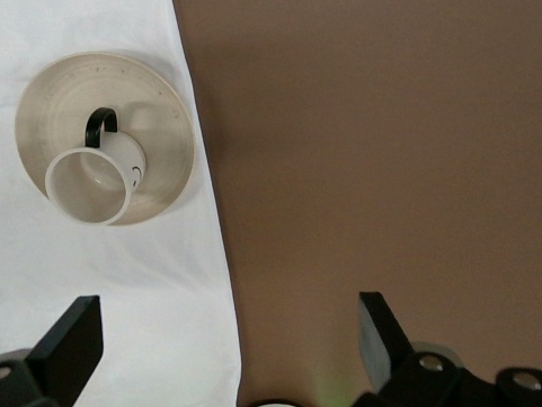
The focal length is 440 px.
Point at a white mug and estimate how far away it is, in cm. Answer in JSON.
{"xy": [90, 185], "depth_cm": 56.1}
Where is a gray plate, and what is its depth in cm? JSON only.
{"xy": [55, 102], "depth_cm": 54.1}
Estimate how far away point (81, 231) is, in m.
0.602
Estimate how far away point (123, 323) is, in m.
0.645
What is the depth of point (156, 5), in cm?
50.5
